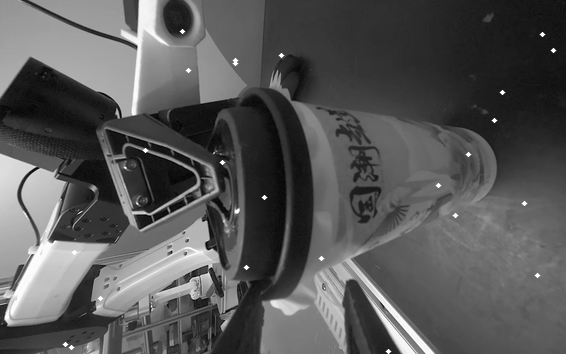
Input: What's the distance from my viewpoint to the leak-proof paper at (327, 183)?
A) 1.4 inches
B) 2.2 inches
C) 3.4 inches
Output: C) 3.4 inches
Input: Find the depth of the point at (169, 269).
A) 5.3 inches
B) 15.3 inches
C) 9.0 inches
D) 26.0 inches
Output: B) 15.3 inches
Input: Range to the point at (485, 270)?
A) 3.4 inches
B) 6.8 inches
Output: B) 6.8 inches
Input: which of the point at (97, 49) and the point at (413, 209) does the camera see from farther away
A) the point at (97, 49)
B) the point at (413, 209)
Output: A) the point at (97, 49)
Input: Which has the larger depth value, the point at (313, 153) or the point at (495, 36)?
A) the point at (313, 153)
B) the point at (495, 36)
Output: B) the point at (495, 36)
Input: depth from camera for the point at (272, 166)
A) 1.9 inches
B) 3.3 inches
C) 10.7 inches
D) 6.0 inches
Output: B) 3.3 inches
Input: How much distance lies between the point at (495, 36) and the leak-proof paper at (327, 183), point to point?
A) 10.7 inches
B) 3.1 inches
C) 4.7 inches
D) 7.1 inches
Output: D) 7.1 inches
